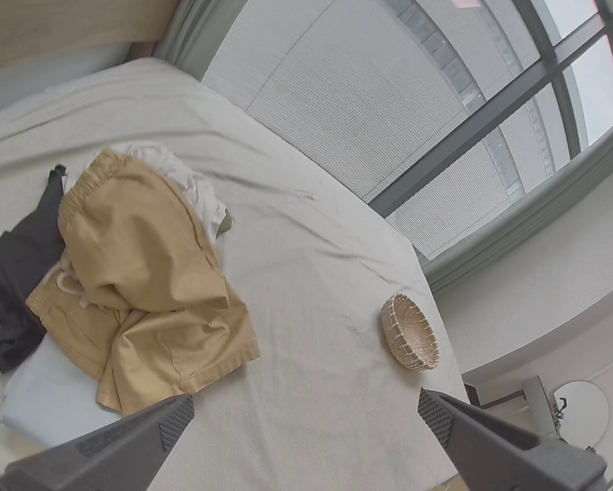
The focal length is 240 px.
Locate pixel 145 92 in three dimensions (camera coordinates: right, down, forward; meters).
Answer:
(-0.525, -0.527, 0.645)

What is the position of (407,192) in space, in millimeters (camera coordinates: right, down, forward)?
(651, -350, 1508)

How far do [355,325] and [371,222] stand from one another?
0.811 m

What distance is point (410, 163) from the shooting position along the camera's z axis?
4.937 feet

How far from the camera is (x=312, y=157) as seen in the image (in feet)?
4.759

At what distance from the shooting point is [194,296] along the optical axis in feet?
0.838

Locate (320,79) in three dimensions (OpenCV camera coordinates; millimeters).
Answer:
(75, -885, 1160)

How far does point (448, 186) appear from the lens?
149.0 centimetres

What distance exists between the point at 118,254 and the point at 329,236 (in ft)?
2.331

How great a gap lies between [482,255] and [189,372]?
216.6 cm

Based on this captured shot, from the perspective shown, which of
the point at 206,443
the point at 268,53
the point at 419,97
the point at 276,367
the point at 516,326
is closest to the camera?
the point at 206,443

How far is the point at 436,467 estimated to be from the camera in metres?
0.478

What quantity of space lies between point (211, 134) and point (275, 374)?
74.7 centimetres

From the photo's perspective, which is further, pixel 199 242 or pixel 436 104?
pixel 436 104

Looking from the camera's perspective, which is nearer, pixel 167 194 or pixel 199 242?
pixel 167 194

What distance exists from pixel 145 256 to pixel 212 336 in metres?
0.172

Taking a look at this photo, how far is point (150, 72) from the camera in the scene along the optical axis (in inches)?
29.41

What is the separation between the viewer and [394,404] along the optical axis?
1.752 feet

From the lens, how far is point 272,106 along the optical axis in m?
1.231

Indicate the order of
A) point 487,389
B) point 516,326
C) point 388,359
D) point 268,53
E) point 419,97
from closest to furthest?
point 388,359
point 268,53
point 419,97
point 516,326
point 487,389

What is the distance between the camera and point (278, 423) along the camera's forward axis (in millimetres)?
330

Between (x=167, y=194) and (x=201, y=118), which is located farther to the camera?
(x=201, y=118)

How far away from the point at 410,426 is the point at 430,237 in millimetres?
1534
